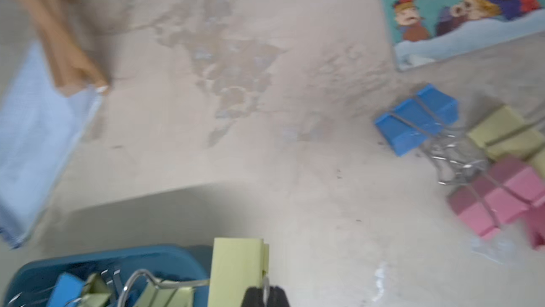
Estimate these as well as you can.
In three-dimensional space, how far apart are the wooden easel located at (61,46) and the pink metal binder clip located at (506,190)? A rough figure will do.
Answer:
404 millimetres
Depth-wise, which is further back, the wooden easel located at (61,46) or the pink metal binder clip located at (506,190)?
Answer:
the wooden easel
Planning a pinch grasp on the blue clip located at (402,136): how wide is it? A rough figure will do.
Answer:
32 millimetres
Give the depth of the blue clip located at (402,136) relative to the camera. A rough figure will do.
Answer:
214 millimetres
